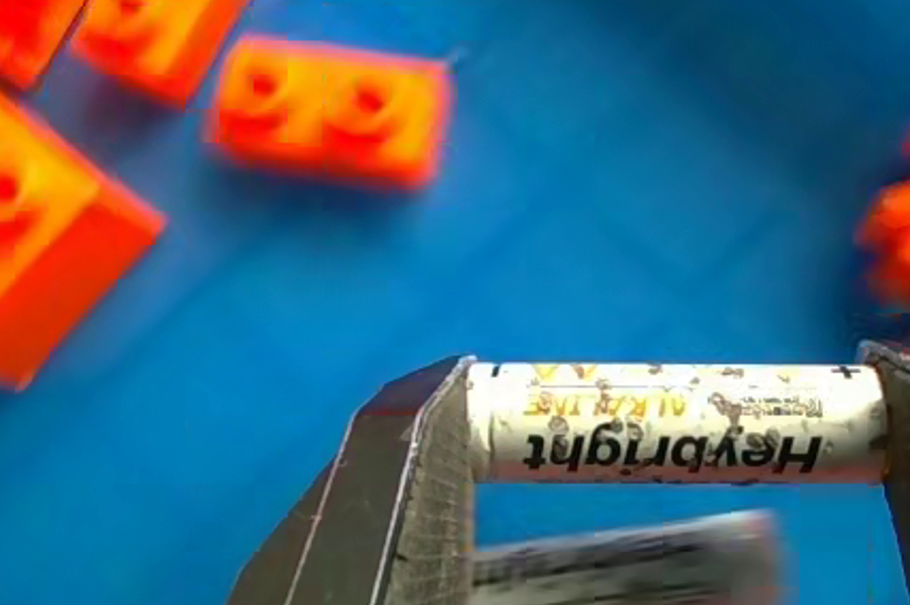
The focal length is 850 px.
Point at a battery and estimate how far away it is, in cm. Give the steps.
Location: (676, 420)
Opposite edges: (676, 366), (677, 483)
Span in pixels = sqrt((677 - 676)^2 + (483 - 366)^2) = 117 px
Physical span: about 1.4 cm
Depth = focal length * physical span / span in pixels = 850 * 1.4 / 117 = 10.2 cm
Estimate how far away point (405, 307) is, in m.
0.129
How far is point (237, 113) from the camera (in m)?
0.120
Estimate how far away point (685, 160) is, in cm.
13.4
